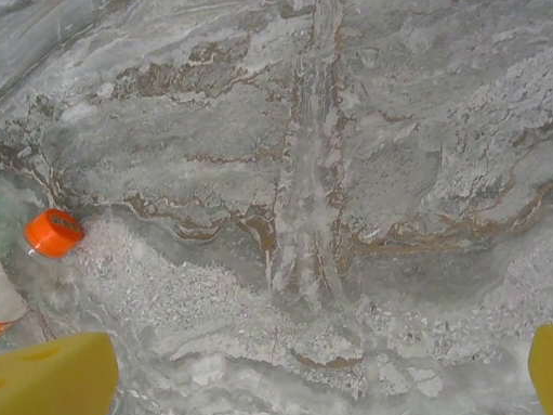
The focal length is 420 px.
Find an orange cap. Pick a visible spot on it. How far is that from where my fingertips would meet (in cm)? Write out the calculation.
Where the fingertips would meet: pixel (323, 349), depth ≈ 9.3 cm
Orange cap: pixel (54, 233), depth ≈ 27.6 cm
Ahead = object depth − fingertip depth = 27.6 − 9.3 = 18.3 cm
Right of the fingertips ≈ -17.5 cm
Down from the fingertips ≈ -0.6 cm
Distance = √(ahead² + right² + down²) = √(18.3² + (-17.5)² + (-0.6)²) = 25.3 cm
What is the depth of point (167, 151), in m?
0.291
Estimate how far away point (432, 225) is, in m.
0.215
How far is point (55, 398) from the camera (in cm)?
7.5
